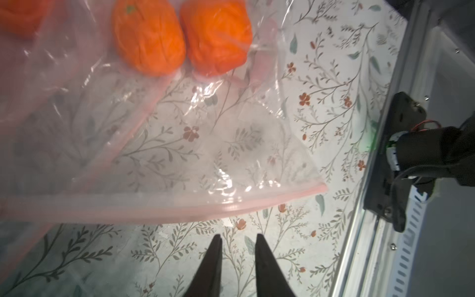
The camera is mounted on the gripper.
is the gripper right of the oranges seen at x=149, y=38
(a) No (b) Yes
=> (b) Yes
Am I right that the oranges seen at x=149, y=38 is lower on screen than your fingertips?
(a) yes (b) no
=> (b) no
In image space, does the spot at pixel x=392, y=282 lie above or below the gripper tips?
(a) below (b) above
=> (a) below
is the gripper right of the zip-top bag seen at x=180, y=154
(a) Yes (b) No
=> (a) Yes
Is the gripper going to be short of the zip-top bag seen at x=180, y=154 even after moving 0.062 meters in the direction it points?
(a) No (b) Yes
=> (b) Yes
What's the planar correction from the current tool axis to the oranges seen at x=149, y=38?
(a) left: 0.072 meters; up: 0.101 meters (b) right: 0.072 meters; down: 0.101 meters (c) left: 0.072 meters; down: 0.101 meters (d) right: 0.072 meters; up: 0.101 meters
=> (a) left: 0.072 meters; up: 0.101 meters
